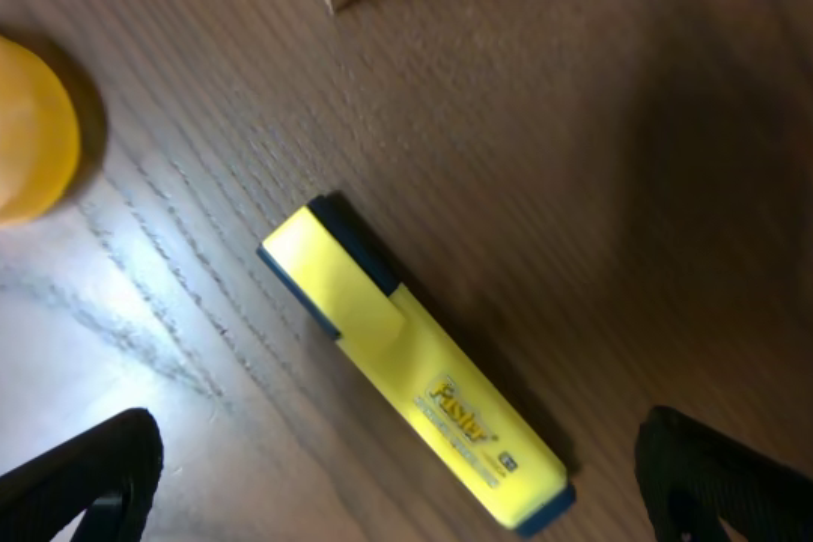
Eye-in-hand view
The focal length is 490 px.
### I need to point straight at the tape roll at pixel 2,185. How much left/right, how much up/down? [inches]
3.9 inches to the left and 1.5 inches up should do it.

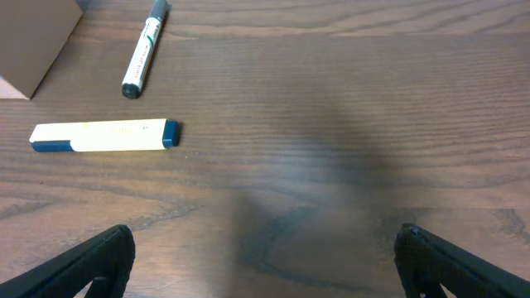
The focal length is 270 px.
### I need to point straight at the black cap at pixel 129,88. How much left/right, how much up/down? [inches]
4.7 inches to the left and 0.8 inches up should do it.

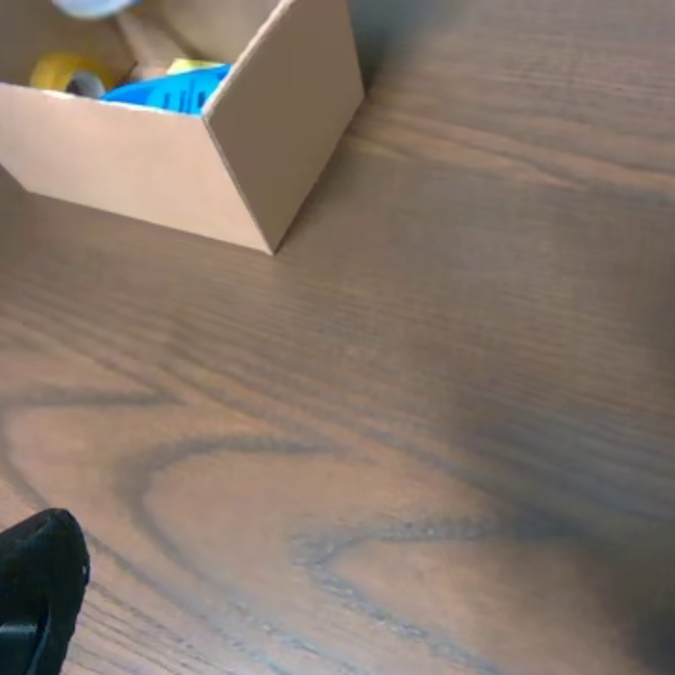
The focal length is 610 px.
### I need to point straight at the box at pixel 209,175. How much left/right, how much up/down? [inches]
3.3 inches to the left and 0.8 inches up should do it.

